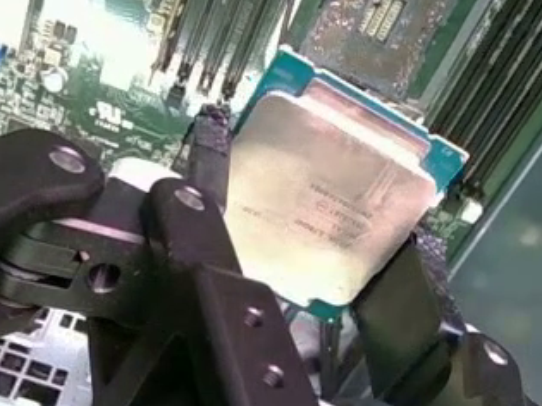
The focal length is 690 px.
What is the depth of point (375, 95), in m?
0.299
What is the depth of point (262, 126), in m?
0.134
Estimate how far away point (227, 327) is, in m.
0.081
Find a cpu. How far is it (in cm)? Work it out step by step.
Location: (332, 193)
Edges: (232, 139), (404, 241)
Span in the image = √((404 - 232)² + (241 - 139)²) = 200 px
True span ≈ 4.3 cm
Distance from the camera = focal length · true span / span in the image = 690 · 4.3 / 200 = 14.8 cm
